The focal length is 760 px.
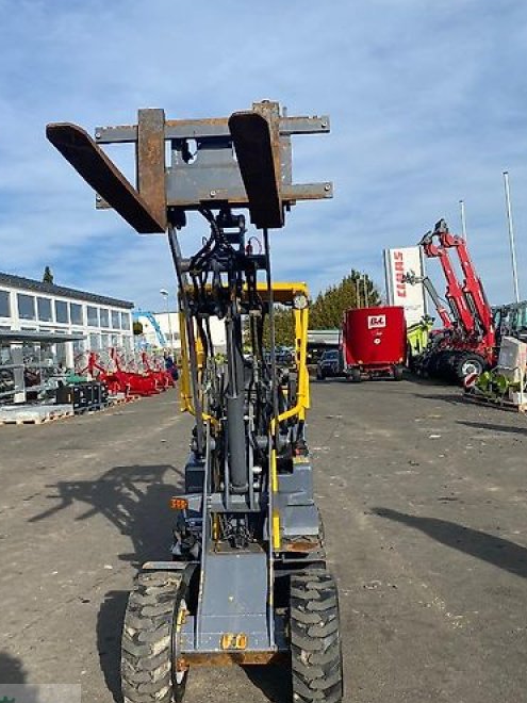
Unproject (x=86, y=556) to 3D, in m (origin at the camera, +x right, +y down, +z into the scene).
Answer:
(-1.69, 1.96, 7.40)

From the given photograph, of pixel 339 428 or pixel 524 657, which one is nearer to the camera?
pixel 524 657

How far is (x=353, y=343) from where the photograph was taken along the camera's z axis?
31.7 meters

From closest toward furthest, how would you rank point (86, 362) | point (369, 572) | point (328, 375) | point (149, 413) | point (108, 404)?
point (369, 572), point (149, 413), point (108, 404), point (86, 362), point (328, 375)

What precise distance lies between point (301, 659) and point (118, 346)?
40259 millimetres

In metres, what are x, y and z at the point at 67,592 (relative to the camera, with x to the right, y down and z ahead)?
(-1.61, 1.98, 6.34)

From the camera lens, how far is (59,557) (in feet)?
24.3

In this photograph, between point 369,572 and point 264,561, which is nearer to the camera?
point 264,561

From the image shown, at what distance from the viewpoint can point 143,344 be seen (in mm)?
51569

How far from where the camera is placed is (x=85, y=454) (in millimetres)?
14864

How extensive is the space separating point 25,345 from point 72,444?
11.4m

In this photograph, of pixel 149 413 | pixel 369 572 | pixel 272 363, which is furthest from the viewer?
pixel 149 413

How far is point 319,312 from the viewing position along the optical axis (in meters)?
70.7

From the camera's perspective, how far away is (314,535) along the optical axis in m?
5.14

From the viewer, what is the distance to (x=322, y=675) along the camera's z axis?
3.98 meters

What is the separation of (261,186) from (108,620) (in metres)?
3.70

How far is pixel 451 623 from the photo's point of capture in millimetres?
5278

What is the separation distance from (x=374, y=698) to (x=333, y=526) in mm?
3845

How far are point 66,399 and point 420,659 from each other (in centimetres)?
2300

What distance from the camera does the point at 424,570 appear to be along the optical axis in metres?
6.46

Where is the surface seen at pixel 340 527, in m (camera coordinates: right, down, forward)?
(0.80, 1.84, 8.02)

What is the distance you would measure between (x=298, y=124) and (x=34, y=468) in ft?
35.7

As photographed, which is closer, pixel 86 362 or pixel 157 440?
pixel 157 440
